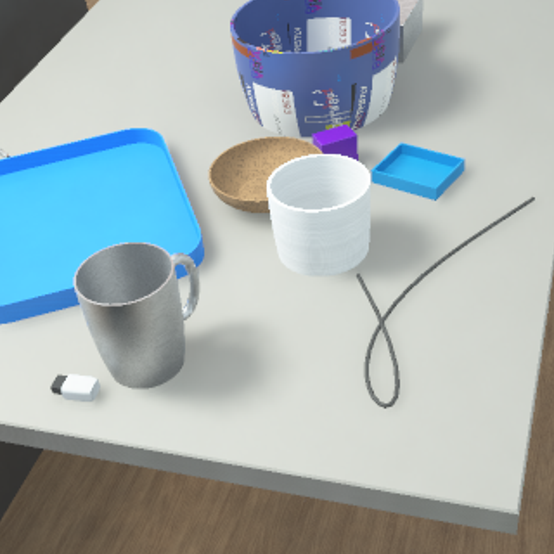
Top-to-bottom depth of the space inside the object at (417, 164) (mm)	13 millimetres
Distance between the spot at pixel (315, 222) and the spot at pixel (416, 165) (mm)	232 millimetres
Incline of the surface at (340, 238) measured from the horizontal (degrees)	87 degrees
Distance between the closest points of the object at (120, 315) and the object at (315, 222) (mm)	106 millimetres
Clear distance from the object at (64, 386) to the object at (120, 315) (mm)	13 millimetres
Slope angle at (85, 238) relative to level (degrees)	0 degrees
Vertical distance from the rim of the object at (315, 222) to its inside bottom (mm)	79 millimetres
